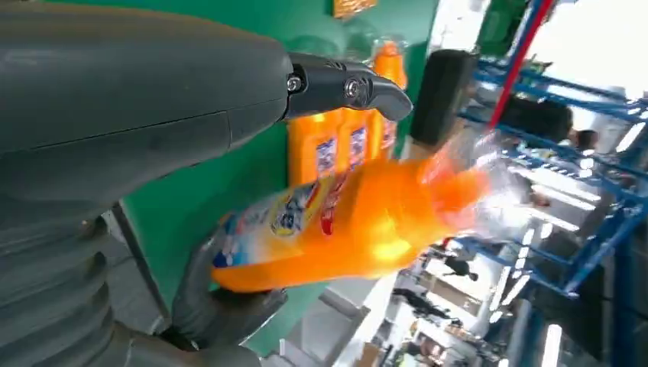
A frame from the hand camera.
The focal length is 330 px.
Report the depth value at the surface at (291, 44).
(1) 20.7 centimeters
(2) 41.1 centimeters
(2) 41.1 centimeters
